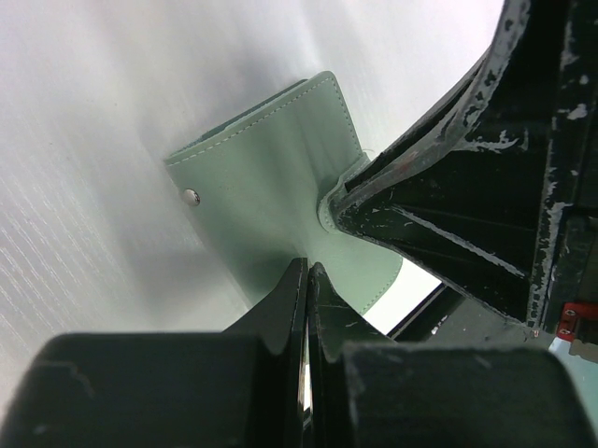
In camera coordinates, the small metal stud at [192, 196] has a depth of 13.2 cm.
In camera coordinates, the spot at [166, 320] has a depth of 13.4 cm.
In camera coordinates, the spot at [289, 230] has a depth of 15.0 cm.
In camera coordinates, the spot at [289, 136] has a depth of 14.4 cm.
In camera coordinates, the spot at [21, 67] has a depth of 10.5 cm.
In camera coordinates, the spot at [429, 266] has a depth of 13.3 cm.
